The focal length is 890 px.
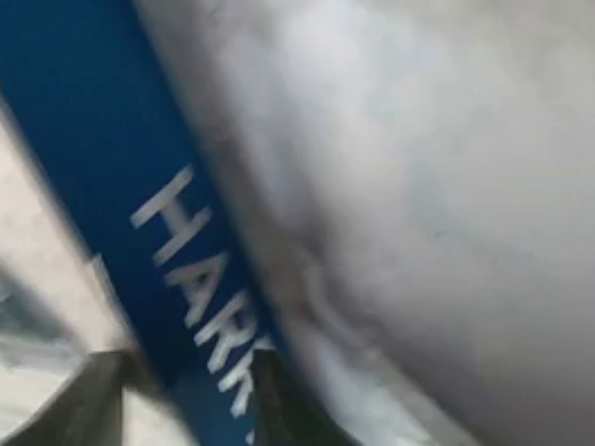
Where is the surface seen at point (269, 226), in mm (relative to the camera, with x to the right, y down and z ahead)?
(-5, 1, 162)

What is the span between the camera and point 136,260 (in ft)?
0.454

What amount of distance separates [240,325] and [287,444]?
0.059 m

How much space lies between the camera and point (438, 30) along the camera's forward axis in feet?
0.312

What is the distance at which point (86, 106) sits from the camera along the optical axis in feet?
0.427

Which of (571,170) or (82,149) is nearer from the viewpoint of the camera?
(571,170)

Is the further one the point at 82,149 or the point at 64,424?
the point at 82,149

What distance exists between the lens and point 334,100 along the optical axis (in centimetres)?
12.0

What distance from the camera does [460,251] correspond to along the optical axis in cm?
11.3

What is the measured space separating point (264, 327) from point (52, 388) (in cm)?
4.4

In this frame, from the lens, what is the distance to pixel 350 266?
142 mm

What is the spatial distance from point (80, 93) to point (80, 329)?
42 millimetres

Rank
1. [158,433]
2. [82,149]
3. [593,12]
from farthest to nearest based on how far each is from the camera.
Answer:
[158,433] > [82,149] > [593,12]

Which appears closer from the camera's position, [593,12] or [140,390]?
[593,12]

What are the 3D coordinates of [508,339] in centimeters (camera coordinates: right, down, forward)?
(2.6, 1.5, 11.3)

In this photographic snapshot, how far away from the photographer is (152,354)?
0.465 feet

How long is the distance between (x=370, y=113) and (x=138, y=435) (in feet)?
0.267

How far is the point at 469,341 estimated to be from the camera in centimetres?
12.2

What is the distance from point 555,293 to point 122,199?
0.220 ft

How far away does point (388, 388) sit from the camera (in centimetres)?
15.2

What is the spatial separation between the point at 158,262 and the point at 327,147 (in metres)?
0.035

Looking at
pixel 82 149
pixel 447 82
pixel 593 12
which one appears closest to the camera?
pixel 593 12

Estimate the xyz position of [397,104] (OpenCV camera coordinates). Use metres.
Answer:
(0.012, -0.014, 0.108)
